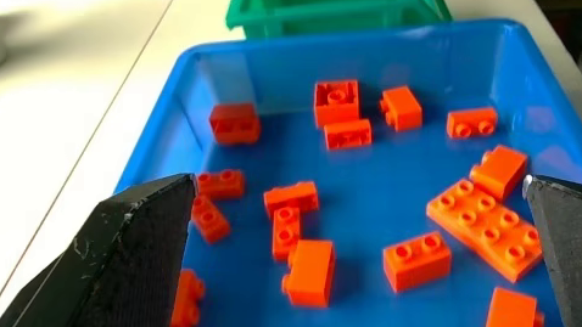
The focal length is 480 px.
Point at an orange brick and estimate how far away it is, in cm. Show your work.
Pixel: (417, 261)
Endpoints: (384, 272), (449, 251)
Apparent span = sqrt((449 - 384)^2 + (272 - 251)^2) = 68 px
Real span ≈ 3.3 cm
Distance = focal length * real span / apparent span = 480 * 3.3 / 68 = 23.3 cm
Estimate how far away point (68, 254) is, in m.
0.065
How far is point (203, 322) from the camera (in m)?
0.238
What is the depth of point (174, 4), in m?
0.578
